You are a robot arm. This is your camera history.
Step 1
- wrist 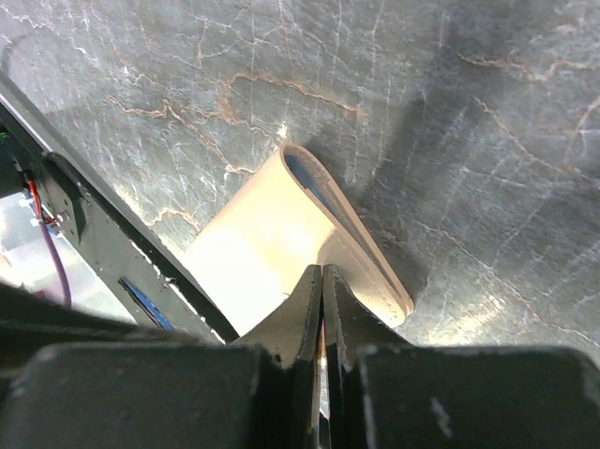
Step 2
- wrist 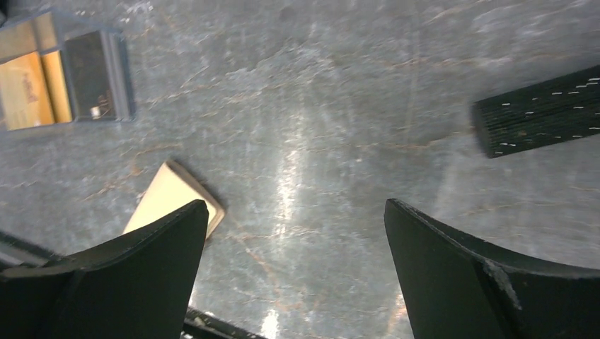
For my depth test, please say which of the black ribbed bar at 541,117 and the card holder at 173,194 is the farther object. the card holder
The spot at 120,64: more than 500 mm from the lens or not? nope
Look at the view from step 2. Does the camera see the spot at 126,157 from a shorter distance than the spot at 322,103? nope
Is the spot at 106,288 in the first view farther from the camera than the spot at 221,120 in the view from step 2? yep
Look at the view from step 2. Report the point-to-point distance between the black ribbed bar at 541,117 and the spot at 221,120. approx. 238 mm
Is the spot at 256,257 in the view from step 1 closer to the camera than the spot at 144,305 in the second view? nope
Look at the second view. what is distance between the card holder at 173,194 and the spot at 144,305 approx. 217 mm
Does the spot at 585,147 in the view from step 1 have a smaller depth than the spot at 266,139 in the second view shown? yep
